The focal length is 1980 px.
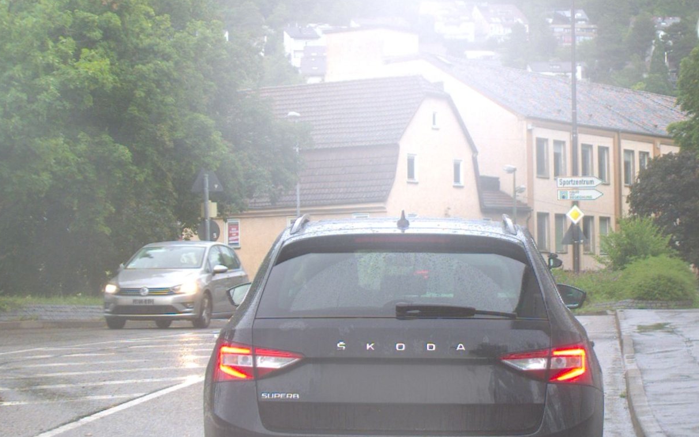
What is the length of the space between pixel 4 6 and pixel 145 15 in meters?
3.10

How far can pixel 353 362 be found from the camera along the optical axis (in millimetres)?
7740

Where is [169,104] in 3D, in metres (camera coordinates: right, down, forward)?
(-4.03, -2.53, 44.12)

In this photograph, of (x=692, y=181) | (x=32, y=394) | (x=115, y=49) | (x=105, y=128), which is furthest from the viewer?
(x=692, y=181)

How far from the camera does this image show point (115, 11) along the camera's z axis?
4036cm

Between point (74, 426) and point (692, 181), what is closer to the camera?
point (74, 426)

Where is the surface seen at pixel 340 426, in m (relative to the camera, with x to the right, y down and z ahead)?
(-0.03, 0.82, 7.79)

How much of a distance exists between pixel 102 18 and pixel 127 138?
2523mm

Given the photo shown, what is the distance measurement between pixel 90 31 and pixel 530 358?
33.4 meters

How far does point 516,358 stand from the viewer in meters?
7.72

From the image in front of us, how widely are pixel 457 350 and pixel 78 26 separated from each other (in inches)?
1304

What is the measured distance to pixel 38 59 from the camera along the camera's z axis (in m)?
33.5

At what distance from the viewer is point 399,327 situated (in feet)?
25.4

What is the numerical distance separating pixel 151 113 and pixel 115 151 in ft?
9.42

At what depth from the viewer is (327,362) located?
7887 millimetres

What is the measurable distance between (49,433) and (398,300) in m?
5.82

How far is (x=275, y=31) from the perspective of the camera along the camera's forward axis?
65.2 metres

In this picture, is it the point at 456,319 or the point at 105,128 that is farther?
the point at 105,128

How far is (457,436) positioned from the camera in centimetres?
769

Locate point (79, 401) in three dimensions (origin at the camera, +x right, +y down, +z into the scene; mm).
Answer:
(-2199, 1483, 16021)

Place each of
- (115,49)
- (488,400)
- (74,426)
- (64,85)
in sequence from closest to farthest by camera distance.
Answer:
(488,400) → (74,426) → (64,85) → (115,49)

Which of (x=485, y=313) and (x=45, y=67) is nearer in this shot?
(x=485, y=313)

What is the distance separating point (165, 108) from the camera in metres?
45.2
